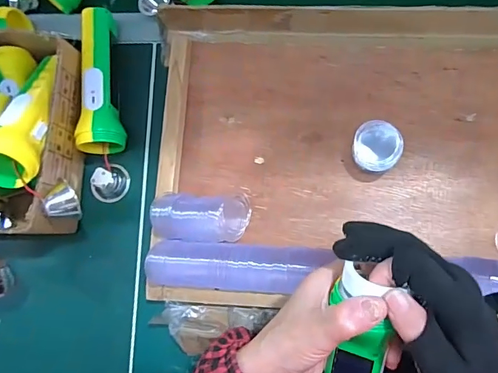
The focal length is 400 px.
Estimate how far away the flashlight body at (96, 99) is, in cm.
46.0
